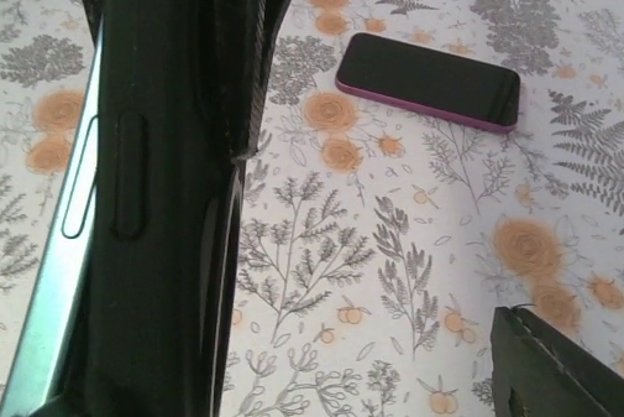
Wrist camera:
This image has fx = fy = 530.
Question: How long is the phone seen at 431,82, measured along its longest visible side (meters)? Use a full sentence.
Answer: Physically, the phone seen at 431,82 is about 0.145 meters in length.

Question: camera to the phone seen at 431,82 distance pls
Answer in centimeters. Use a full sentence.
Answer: The phone seen at 431,82 lies at roughly 43.1 centimeters from the camera.

